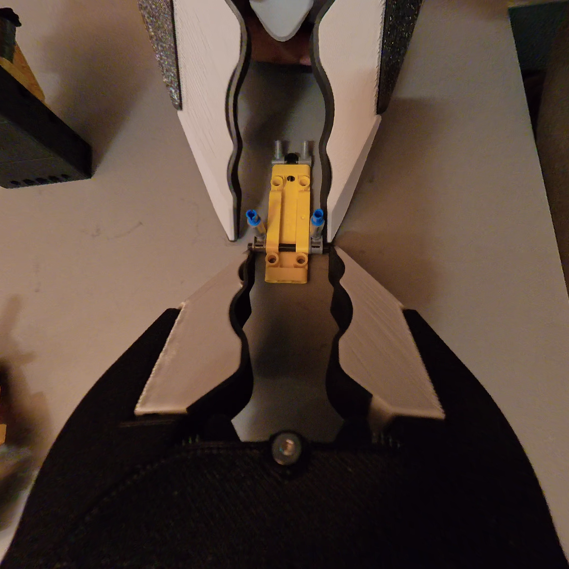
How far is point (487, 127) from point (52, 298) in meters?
0.29

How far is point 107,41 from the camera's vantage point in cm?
19.9

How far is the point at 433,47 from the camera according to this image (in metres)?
0.18

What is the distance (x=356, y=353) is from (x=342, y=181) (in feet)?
0.28

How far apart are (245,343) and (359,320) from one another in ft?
0.13

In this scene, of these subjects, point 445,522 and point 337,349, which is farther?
point 337,349

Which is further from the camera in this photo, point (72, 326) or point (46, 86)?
point (46, 86)

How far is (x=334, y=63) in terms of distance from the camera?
0.10 meters

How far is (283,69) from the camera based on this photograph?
0.601ft

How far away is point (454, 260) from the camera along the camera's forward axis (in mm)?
146

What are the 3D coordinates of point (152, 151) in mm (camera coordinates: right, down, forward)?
(-87, -88, 176)

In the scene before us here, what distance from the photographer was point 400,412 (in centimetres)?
6.2

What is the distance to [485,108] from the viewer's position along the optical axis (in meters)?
0.17

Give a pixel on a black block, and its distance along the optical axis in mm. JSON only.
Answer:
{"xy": [28, 138], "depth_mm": 138}

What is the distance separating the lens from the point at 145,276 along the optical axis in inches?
6.20

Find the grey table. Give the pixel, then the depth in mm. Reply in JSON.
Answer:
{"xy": [96, 274], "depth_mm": 160}

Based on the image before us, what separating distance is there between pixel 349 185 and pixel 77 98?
206mm

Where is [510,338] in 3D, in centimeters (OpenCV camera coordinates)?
(11.9, 2.8, 13.5)

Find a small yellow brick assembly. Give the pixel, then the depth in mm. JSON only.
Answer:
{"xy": [288, 219], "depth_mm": 154}

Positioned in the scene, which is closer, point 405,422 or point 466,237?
point 405,422
